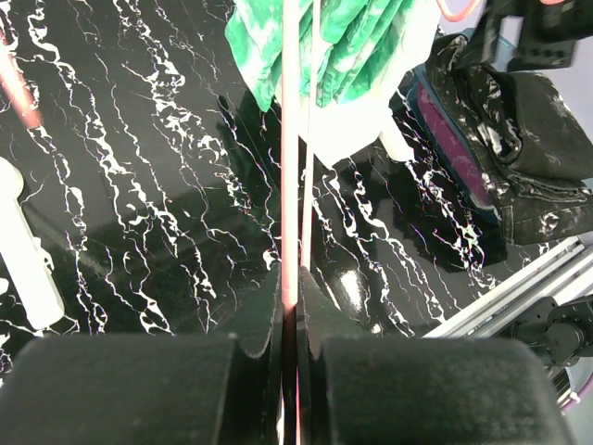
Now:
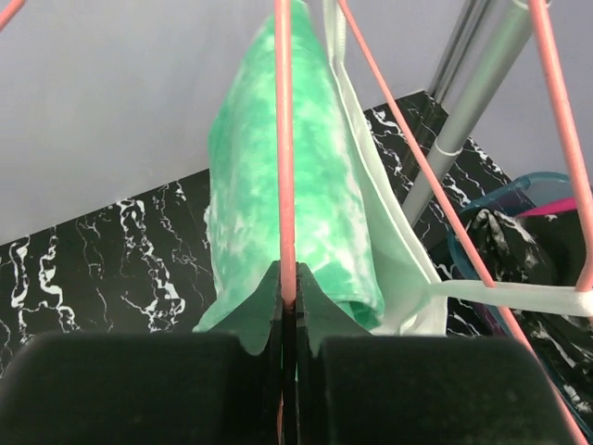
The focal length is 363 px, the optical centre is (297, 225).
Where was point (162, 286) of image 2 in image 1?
[162, 63]
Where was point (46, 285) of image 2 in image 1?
[39, 41]
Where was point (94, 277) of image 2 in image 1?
[92, 44]
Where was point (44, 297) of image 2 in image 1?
[38, 51]
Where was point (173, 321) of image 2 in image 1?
[175, 91]
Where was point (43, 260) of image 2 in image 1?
[31, 19]
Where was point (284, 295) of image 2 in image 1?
moved
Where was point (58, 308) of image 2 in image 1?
[56, 63]
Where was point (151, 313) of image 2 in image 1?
[153, 82]
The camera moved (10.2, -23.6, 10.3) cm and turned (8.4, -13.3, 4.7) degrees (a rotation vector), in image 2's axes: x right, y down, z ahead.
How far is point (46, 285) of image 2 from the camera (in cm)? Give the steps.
Match in image 1: (39, 41)
Lens distortion: small
Without the rotation = (39, 41) rotated by (-8.4, 13.3, -4.7) degrees = (150, 136)
Parallax in y = 136 − 285 = -149 px
Pixels from centre = 136 − 225 = -89 px
Depth = (focal length × move down − pixels from centre × move ahead) / parallax = (363 × (-23.6) − (-89) × 10.3) / (-149) = (-8566.8 − (-916.7)) / (-149) = -7650.1 / (-149) = 51.3 cm
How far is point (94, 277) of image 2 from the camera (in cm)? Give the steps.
Match in image 1: (92, 44)
Lens distortion: small
Without the rotation = (92, 44) rotated by (-8.4, 13.3, -4.7) degrees = (190, 131)
Parallax in y = 131 − 277 = -146 px
Pixels from centre = 131 − 225 = -94 px
Depth = (focal length × move down − pixels from centre × move ahead) / parallax = (363 × (-23.6) − (-94) × 10.3) / (-146) = (-8566.8 − (-968.2)) / (-146) = -7598.6 / (-146) = 52.0 cm
